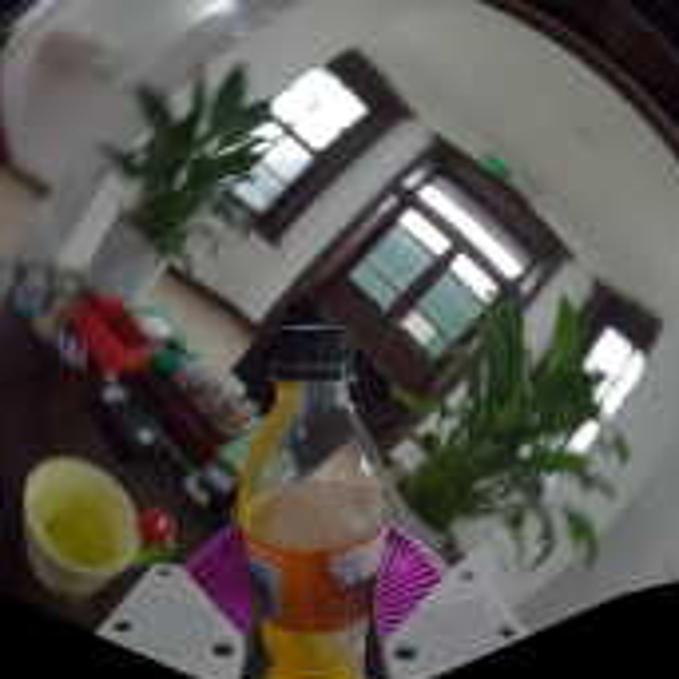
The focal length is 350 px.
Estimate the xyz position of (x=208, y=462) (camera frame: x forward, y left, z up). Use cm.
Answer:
(45.0, 18.7, -17.4)

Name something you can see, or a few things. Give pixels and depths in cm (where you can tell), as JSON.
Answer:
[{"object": "yellow-green cup", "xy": [77, 518], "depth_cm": 20.3}, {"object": "clear plastic bottle", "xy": [315, 534]}]

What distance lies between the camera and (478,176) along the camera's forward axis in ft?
10.504

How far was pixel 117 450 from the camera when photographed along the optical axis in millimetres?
350

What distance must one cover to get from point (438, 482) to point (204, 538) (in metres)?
0.381

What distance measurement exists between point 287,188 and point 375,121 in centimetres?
125.1

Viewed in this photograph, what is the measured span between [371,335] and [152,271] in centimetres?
340.4

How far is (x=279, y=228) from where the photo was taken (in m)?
3.517

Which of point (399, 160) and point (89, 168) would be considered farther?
point (399, 160)

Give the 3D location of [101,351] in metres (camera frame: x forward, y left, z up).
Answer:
(0.453, 0.373, -0.008)

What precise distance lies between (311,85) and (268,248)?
1.876 metres

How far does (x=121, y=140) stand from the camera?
3.600 ft

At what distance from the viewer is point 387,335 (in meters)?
3.917

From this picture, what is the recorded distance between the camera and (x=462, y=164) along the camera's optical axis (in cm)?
323.9

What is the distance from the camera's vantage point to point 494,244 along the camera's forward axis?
355.6 cm

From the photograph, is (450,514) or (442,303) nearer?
(450,514)

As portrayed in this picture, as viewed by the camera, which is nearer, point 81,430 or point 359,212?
point 81,430

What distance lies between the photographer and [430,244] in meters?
3.707
